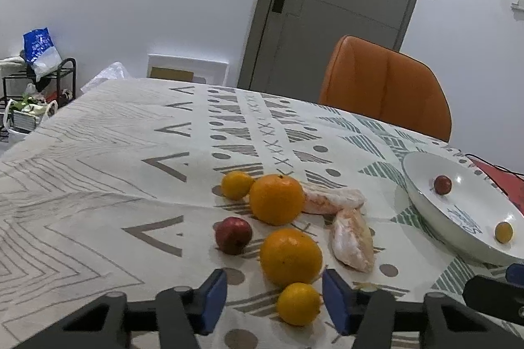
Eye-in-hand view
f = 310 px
If we moved the white plate at (x=465, y=216) instead of the camera, which way sideways would it need to go to be horizontally centred in the photo?
(A) left (B) right
(A)
In this photo, with respect to the white plate at (x=465, y=216), does the red fruit at (x=232, y=232) appear left or right?
(A) left (B) right
(A)
Would getting the red fruit at (x=232, y=232) to the white plate at (x=465, y=216) involve moving it closer to the camera or farther from the camera?
(A) farther (B) closer
(A)
Is the red fruit at (x=232, y=232) less than 1 centimetre wide?
(A) No (B) Yes
(A)
